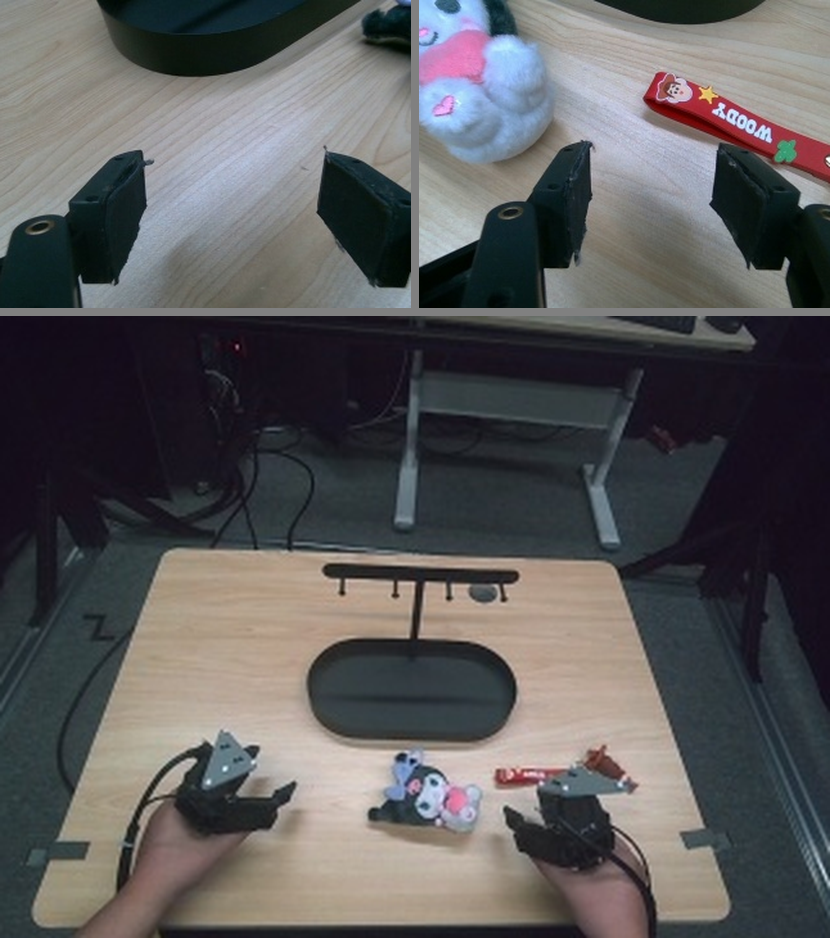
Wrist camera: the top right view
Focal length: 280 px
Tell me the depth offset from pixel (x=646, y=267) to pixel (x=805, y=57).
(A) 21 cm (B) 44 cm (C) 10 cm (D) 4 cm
(D)
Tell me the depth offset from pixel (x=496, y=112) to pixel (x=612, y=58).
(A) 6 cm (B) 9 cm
(A)
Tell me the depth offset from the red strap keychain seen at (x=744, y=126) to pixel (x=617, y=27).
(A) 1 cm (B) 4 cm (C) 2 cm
(B)
